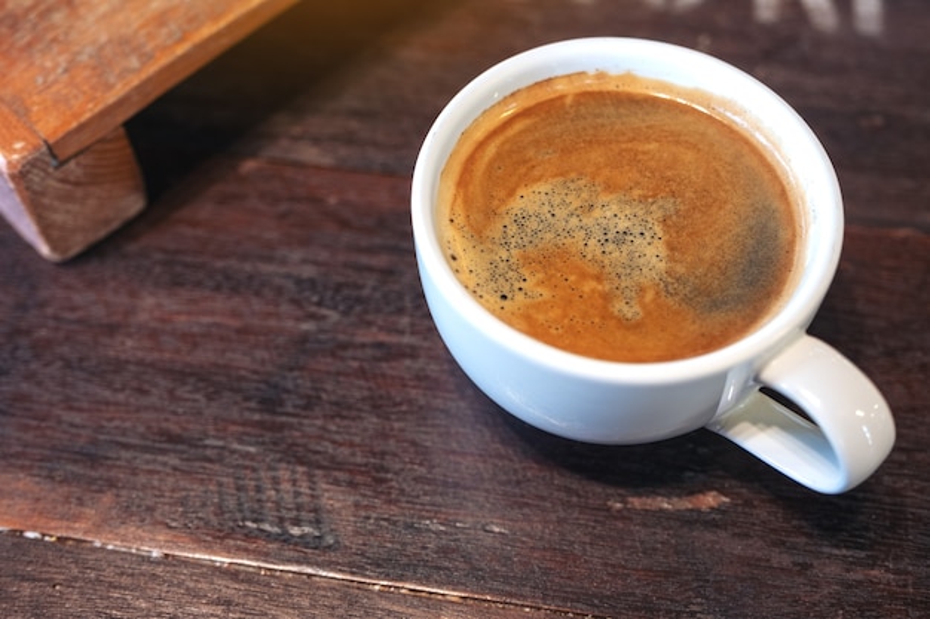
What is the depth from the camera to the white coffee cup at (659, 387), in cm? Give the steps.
Edges: (413, 245), (842, 245)
True size across the view: about 9.7 cm
Size in pixels = 842 - 413 = 429 px
Focal length: about 1370 px
Depth = focal length * true size / size in pixels = 1370 * 9.7 / 429 = 31.0 cm
